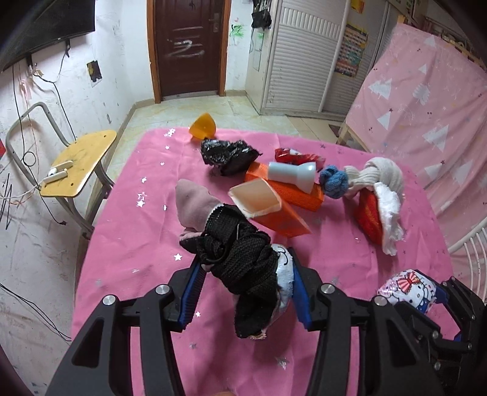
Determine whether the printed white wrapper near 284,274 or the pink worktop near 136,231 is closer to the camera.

The printed white wrapper.

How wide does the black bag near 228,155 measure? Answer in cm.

4.1 cm.

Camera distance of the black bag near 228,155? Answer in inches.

8.0 in.

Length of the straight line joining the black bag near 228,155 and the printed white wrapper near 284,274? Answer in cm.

15.1 cm.

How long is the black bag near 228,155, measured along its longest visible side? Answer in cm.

6.2 cm.

